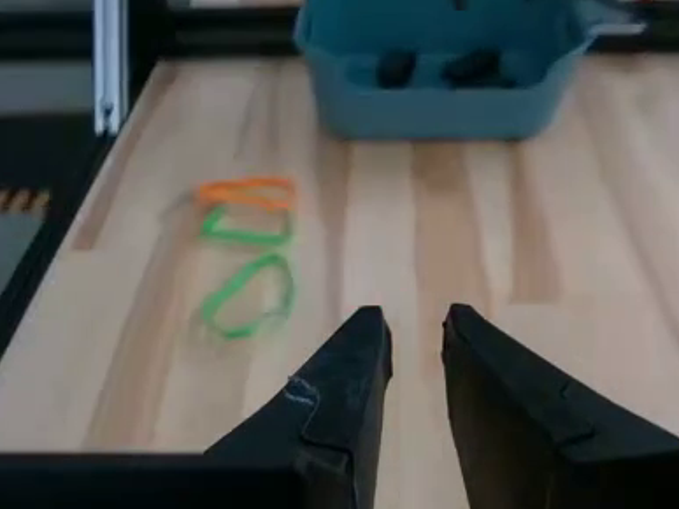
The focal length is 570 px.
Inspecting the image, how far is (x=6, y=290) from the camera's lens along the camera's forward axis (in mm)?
359

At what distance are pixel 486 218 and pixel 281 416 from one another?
0.327 metres

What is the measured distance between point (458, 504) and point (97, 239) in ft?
0.905

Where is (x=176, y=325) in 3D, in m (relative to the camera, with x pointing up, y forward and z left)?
(-0.040, 0.333, 0.092)

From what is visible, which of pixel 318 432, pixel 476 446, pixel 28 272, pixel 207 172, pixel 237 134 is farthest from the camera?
pixel 237 134

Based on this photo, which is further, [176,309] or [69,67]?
[69,67]

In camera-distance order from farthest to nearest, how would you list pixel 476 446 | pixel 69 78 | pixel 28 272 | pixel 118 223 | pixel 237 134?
pixel 69 78, pixel 237 134, pixel 118 223, pixel 28 272, pixel 476 446

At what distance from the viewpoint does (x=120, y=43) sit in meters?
0.472

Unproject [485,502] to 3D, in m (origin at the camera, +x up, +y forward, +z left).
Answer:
(-0.036, 0.083, -0.021)

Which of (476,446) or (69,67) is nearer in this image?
(476,446)

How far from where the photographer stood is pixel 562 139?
16.66 inches

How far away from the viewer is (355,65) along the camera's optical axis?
0.495m

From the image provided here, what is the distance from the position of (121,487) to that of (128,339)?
31.4 centimetres

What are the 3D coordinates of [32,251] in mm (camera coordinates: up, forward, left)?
(2, 380, 198)

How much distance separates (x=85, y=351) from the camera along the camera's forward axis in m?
0.325

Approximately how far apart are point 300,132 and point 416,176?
0.104 metres

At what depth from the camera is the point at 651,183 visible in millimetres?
385

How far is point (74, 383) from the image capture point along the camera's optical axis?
0.312m

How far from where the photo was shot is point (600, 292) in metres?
0.327

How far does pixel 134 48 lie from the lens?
50.7cm

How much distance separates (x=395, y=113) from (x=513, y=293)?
0.159 metres

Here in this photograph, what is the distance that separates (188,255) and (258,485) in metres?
0.346

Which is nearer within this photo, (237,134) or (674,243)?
(674,243)
